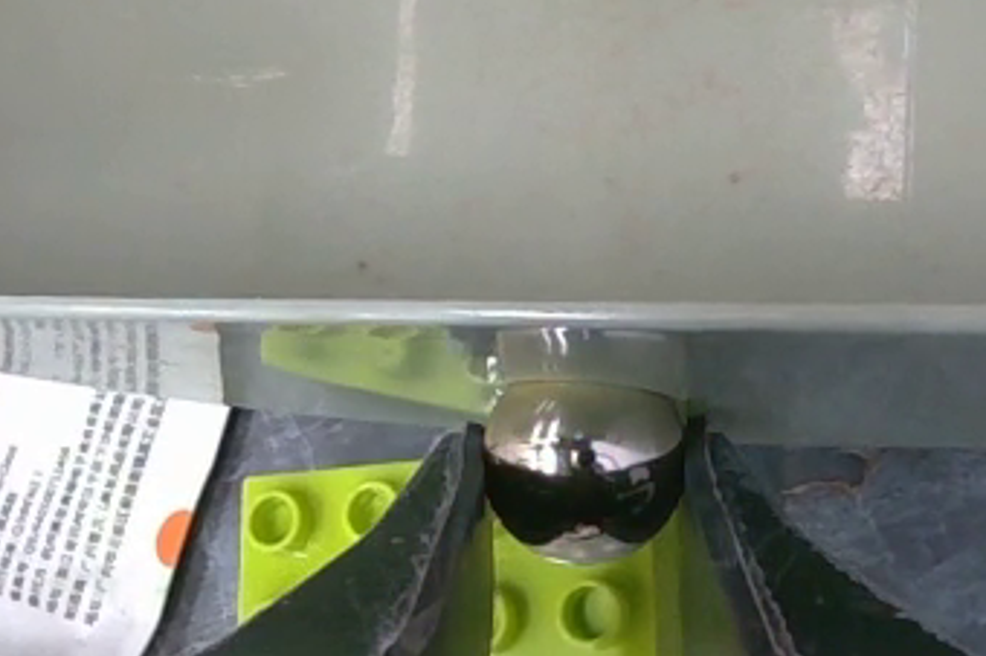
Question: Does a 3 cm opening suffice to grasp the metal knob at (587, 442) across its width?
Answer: yep

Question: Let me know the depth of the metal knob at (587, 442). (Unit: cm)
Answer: 13

